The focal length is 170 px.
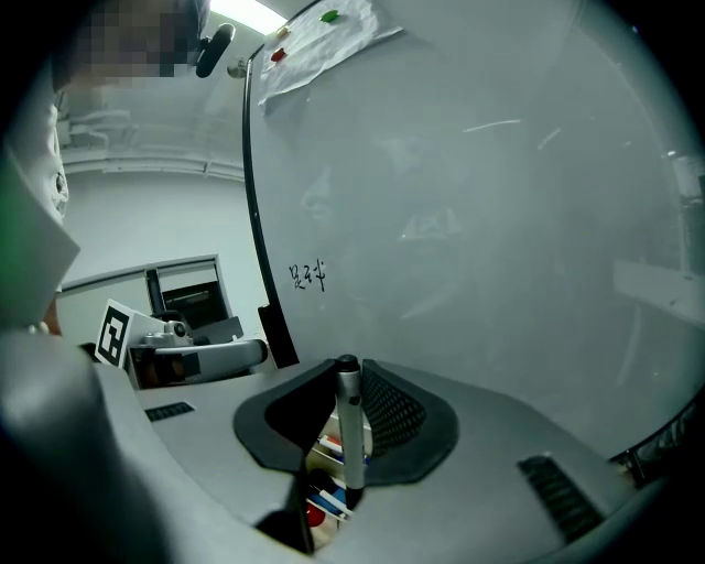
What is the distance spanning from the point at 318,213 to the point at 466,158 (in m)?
0.121

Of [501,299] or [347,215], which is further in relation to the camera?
[347,215]

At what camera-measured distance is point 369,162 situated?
111 mm

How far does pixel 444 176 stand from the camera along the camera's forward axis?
0.089 m

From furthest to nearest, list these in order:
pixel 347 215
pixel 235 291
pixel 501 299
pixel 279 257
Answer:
pixel 235 291, pixel 279 257, pixel 347 215, pixel 501 299

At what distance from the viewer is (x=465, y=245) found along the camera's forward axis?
92 millimetres

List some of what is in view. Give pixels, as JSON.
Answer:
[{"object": "basket", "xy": [317, 510]}, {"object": "grey marker", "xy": [349, 431]}]

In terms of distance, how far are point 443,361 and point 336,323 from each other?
98mm

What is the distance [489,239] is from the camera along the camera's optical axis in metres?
0.084

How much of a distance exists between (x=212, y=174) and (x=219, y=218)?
1.922 ft

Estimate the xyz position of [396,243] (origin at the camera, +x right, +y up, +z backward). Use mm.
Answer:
(31, 25, -114)

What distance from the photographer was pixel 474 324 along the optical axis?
0.096m

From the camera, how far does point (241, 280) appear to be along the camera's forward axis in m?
1.928

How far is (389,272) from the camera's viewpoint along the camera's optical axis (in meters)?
0.121

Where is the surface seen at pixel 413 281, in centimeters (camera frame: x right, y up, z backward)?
(4.3, -0.2, -11.3)

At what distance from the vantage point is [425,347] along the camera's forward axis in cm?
11.6

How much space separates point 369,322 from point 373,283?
34mm

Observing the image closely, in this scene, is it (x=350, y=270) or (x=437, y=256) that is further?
(x=350, y=270)
